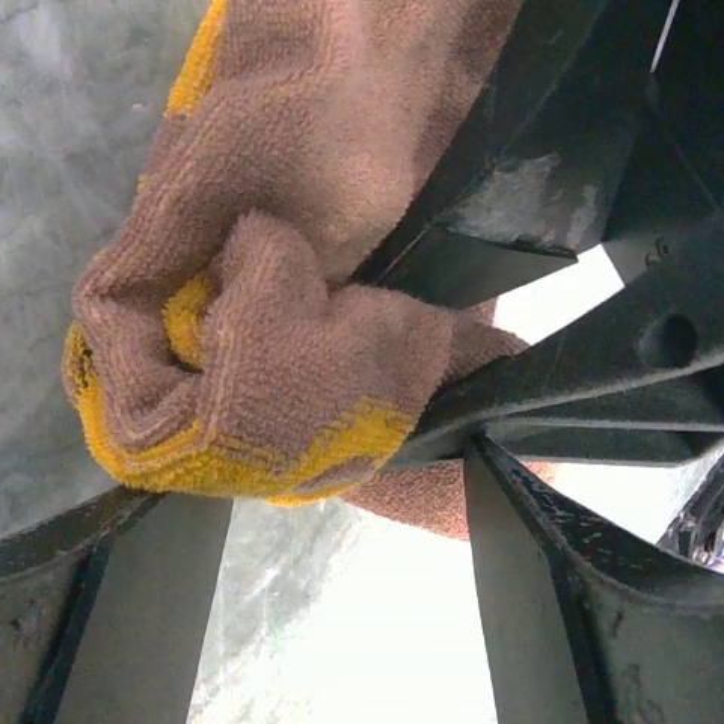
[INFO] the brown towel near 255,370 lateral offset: 1.1 cm left
